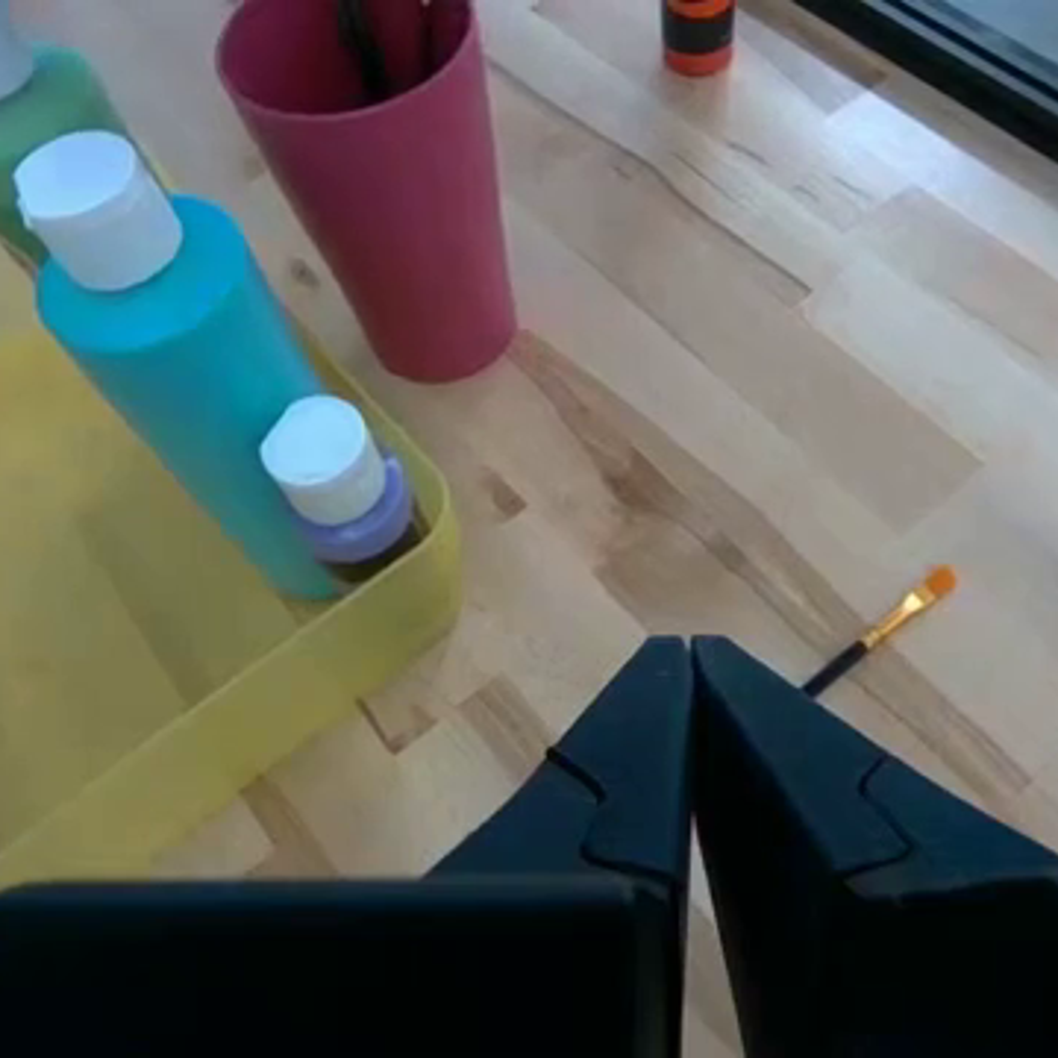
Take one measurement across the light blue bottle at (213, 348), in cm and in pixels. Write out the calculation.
Actual span: about 4.7 cm
Edge pixels: (128, 420), (274, 298)
Span in pixels = sqrt((274 - 128)^2 + (420 - 298)^2) = 190 px
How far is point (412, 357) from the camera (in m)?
0.355
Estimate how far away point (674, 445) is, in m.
0.350
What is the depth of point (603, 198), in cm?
41.3
